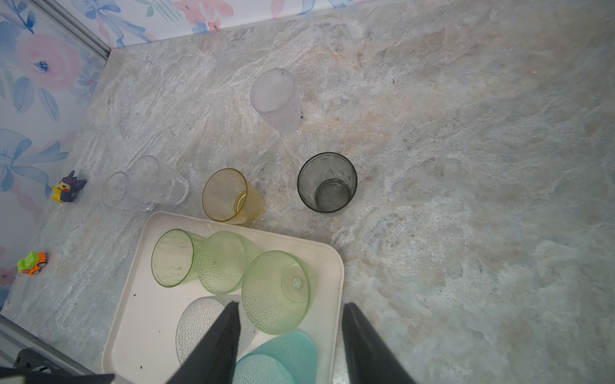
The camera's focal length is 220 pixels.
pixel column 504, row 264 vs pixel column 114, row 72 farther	pixel column 114, row 72
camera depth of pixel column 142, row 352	0.363 m
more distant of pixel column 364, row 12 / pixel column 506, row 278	pixel column 364, row 12
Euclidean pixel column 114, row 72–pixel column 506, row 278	0.948 m
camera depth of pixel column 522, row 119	0.289 m
